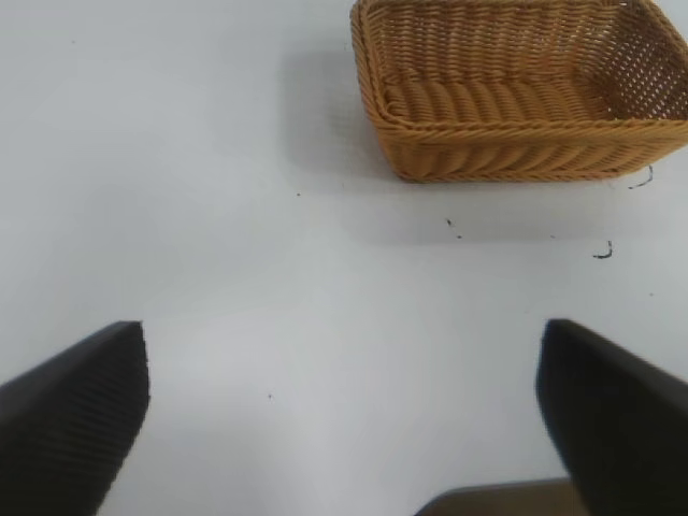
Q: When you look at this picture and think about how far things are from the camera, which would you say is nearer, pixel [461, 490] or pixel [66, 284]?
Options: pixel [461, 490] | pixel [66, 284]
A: pixel [461, 490]
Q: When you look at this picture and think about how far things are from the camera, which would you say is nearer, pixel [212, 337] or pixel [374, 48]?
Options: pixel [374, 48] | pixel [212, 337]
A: pixel [212, 337]
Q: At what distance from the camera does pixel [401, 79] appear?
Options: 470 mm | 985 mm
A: 470 mm
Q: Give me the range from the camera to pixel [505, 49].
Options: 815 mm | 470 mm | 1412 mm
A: 470 mm
